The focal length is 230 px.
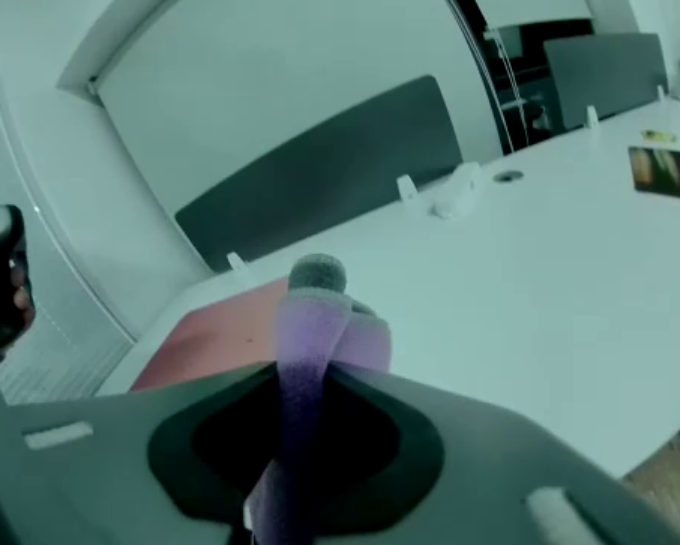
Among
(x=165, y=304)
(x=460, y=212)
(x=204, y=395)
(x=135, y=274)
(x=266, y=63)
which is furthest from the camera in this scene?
(x=165, y=304)

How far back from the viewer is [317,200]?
1.839ft

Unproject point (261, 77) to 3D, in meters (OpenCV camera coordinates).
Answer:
(-0.224, -0.600, 0.526)

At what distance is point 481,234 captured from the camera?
1.121 feet

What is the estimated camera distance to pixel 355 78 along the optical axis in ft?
1.793

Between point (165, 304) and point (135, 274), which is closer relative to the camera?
point (135, 274)

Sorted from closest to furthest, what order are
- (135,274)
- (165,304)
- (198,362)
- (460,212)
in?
(198,362), (460,212), (135,274), (165,304)

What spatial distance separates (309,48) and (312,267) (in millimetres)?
761

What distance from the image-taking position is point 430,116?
0.445m

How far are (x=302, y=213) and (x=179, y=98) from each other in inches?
24.44

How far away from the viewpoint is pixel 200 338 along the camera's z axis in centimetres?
41.6

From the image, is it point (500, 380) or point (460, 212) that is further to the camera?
point (460, 212)

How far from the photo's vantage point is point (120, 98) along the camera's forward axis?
479 millimetres

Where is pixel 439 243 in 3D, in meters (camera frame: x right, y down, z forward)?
(0.169, -0.046, 0.375)

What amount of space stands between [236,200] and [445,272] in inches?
20.66

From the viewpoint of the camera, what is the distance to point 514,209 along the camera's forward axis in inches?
13.64

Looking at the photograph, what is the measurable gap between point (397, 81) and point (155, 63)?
0.837 m

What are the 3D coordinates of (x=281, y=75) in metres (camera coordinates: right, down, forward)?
(-0.161, -0.596, 0.529)

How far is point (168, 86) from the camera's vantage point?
49.5 centimetres

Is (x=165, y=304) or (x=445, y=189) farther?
(x=165, y=304)

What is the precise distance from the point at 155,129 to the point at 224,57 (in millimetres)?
371

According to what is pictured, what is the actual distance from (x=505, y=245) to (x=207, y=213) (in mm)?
688

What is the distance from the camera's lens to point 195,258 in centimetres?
92.9
